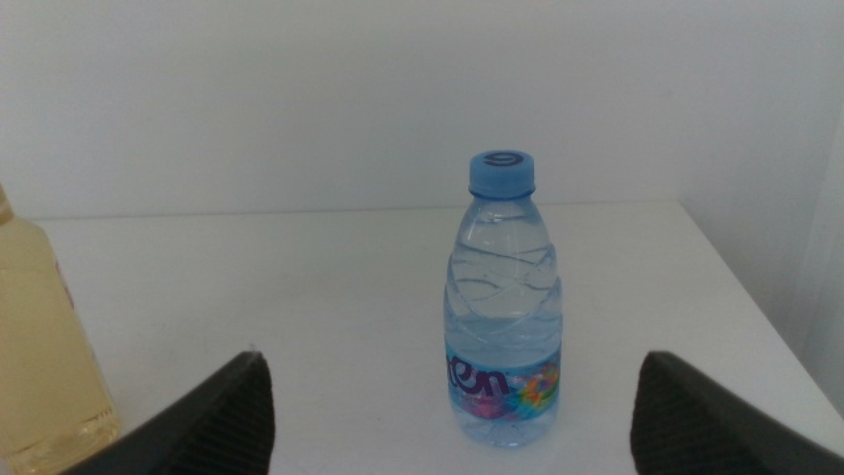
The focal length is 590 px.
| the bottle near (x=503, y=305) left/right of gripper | right |
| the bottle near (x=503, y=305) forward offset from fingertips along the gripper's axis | 6.7in |
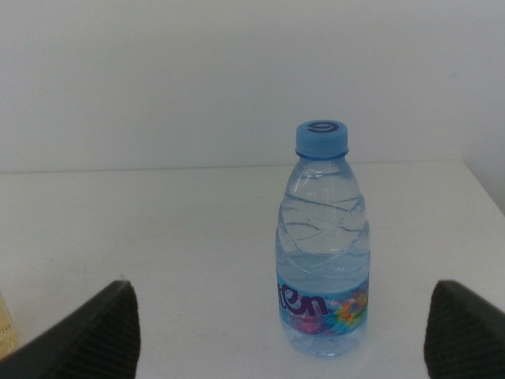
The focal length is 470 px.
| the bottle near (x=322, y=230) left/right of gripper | right |
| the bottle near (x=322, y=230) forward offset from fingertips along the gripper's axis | 6.8in |
